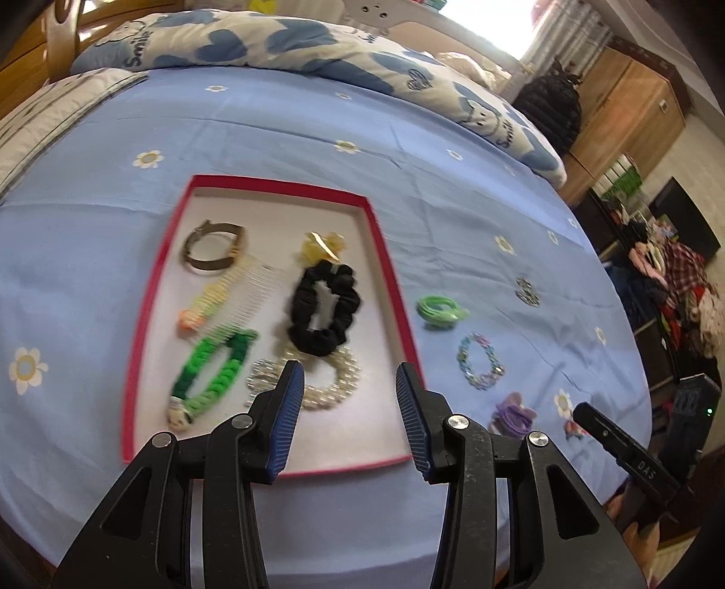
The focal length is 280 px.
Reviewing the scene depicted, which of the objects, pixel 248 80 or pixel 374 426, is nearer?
pixel 374 426

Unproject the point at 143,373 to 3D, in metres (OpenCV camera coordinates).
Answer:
(-0.146, 0.053, 0.154)

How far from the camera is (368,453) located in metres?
0.185

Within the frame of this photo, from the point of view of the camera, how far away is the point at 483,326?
31.0 centimetres

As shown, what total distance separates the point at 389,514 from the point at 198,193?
14.11 inches

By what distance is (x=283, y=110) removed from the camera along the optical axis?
443 mm

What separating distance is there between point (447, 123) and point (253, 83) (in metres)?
0.585

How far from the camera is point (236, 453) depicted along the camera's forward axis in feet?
0.204

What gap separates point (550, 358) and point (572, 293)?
26.8cm

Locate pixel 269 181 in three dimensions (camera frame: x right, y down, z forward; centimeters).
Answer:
(-9.1, -13.3, 28.8)

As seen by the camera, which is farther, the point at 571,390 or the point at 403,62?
the point at 403,62

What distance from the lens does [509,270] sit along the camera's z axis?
408 mm

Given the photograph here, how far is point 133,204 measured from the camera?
0.759ft

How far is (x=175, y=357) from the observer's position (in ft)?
0.579

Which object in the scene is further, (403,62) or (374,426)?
(403,62)

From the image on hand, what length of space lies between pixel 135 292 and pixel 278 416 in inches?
7.78

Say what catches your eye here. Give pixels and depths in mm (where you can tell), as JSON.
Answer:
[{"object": "red-rimmed tray", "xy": [391, 281], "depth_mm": 265}, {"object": "comb", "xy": [245, 295], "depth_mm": 228}, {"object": "green braided band", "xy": [211, 372]}, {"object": "watch", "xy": [213, 247], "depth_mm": 242}, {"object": "black scrunchie", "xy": [324, 313], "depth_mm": 222}, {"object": "pearl bracelet", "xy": [333, 381]}]

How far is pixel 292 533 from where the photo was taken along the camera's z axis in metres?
0.133
